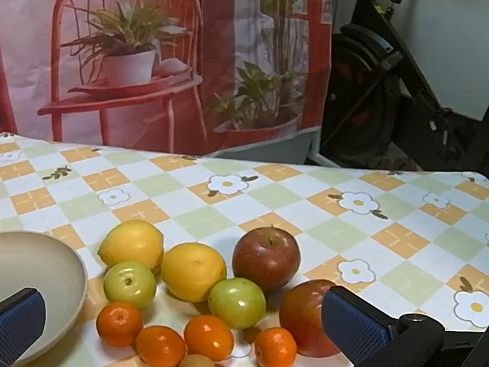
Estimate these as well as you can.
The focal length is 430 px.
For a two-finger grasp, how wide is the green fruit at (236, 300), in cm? 4.8 cm
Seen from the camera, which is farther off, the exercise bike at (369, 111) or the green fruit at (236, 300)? the exercise bike
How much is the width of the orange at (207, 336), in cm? 4.2 cm
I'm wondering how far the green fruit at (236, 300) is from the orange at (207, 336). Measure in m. 0.040 m
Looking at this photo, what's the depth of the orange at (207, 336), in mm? 325 mm
